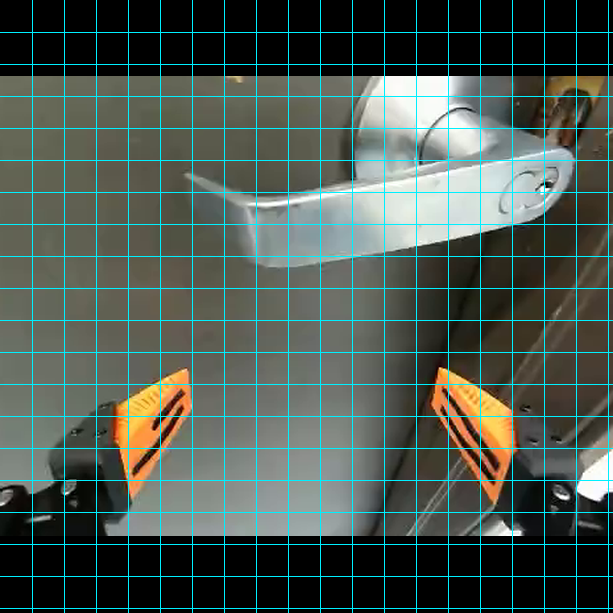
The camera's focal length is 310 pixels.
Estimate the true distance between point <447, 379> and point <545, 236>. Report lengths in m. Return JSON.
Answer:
{"answer_m": 0.094}
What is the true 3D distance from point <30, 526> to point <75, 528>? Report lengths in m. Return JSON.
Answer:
{"answer_m": 0.024}
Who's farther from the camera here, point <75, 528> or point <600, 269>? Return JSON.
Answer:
{"answer": "point <600, 269>"}
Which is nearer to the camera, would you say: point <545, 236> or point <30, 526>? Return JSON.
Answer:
{"answer": "point <30, 526>"}
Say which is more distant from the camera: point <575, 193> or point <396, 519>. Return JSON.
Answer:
{"answer": "point <396, 519>"}
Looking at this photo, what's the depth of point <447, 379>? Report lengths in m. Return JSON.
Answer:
{"answer_m": 0.168}
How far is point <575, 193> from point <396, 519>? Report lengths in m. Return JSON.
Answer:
{"answer_m": 0.517}
